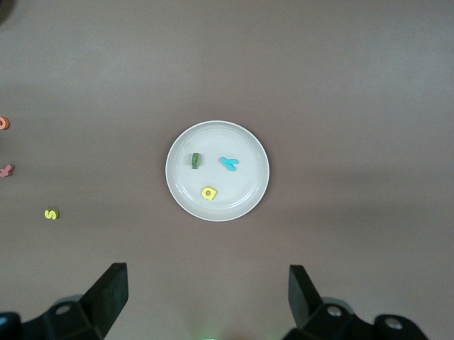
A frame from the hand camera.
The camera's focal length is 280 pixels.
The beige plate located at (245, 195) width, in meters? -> About 0.198 meters, judging by the image.
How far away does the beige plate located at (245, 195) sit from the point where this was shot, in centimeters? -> The depth is 55.3 centimeters.
